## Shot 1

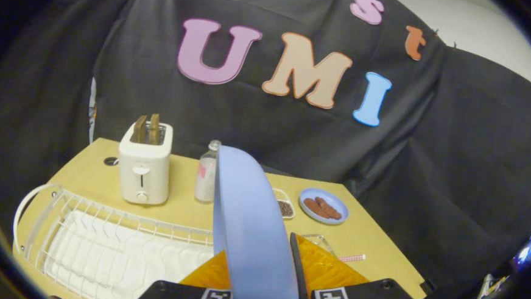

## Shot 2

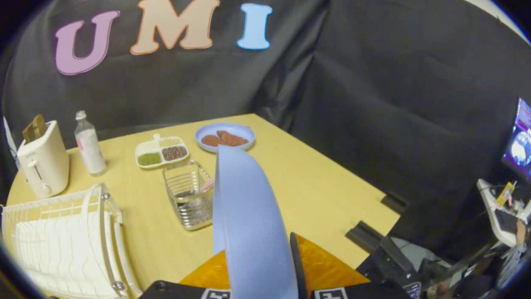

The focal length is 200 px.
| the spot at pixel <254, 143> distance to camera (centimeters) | 68.6 |
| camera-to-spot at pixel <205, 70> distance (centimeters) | 83.2 |
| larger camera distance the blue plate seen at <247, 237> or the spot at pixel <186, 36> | spot at pixel <186, 36> |
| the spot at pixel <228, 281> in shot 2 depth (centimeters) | 7.5 |
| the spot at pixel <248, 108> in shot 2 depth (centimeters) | 104.6 |
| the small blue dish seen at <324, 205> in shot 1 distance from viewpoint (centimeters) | 68.9 |
